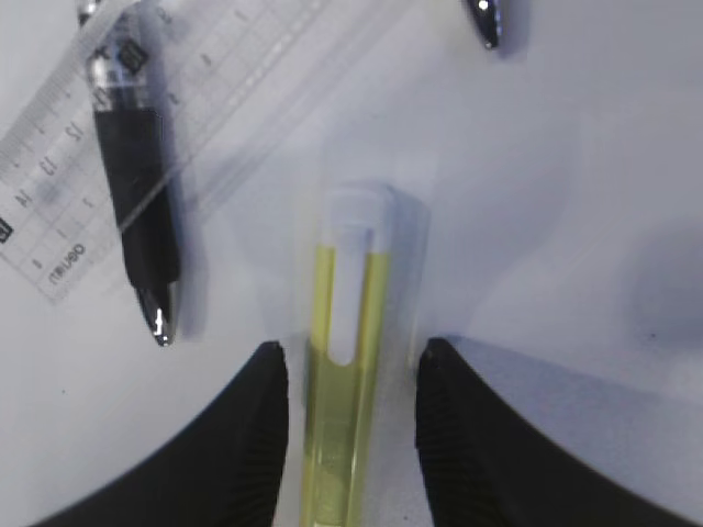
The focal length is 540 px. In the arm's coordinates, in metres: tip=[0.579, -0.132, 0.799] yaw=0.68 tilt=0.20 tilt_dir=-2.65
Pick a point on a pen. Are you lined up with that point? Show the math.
Pen: pixel (136, 198)
Spot straight below the gripper: (348, 355)
Error right in the image ≈ -0.045 m
Error up in the image ≈ 0.035 m
Image right, in the arm's axes = (cos(yaw), sin(yaw)) = (cos(0.68), sin(0.68)) = (0.778, 0.629)
Image up, in the arm's axes = (-sin(yaw), cos(yaw)) = (-0.629, 0.778)
Move = error right × image right + error up × image up = -0.045 × (0.778, 0.629) + 0.035 × (-0.629, 0.778) = (-0.057, -0.001) m
Goal = tip + move = (0.579, -0.132) + (-0.057, -0.001) = (0.522, -0.133) m
Distance to move = √((-0.057)² + (-0.001)²) = 0.057 m
Lined up (within 0.02 m)? 0.057 ≥ 0.02, so no
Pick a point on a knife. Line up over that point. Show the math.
Knife: pixel (349, 295)
Spot straight below the gripper: (348, 355)
Error right in the image ≈ 0.002 m
Error up in the image ≈ 0.018 m
Image right, in the arm's axes = (cos(yaw), sin(yaw)) = (cos(0.68), sin(0.68)) = (0.778, 0.629)
Image up, in the arm's axes = (-sin(yaw), cos(yaw)) = (-0.629, 0.778)
Move = error right × image right + error up × image up = 0.002 × (0.778, 0.629) + 0.018 × (-0.629, 0.778) = (-0.010, 0.015) m
Goal = tip + move = (0.579, -0.132) + (-0.010, 0.015) = (0.569, -0.117) m
Distance to move = √((-0.010)² + 0.015²) = 0.018 m
Lined up before moving (within 0.02 m)? 0.018 < 0.02, so yes
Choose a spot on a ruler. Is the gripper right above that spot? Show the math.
Ruler: pixel (209, 98)
Spot straight below the gripper: (348, 355)
Error right in the image ≈ -0.029 m
Error up in the image ≈ 0.055 m
Image right, in the arm's axes = (cos(yaw), sin(yaw)) = (cos(0.68), sin(0.68)) = (0.778, 0.629)
Image up, in the arm's axes = (-sin(yaw), cos(yaw)) = (-0.629, 0.778)
Move = error right × image right + error up × image up = -0.029 × (0.778, 0.629) + 0.055 × (-0.629, 0.778) = (-0.057, 0.025) m
Goal = tip + move = (0.579, -0.132) + (-0.057, 0.025) = (0.522, -0.107) m
Distance to move = √((-0.057)² + 0.025²) = 0.062 m
Lined up (within 0.02 m)? 0.062 ≥ 0.02, so no
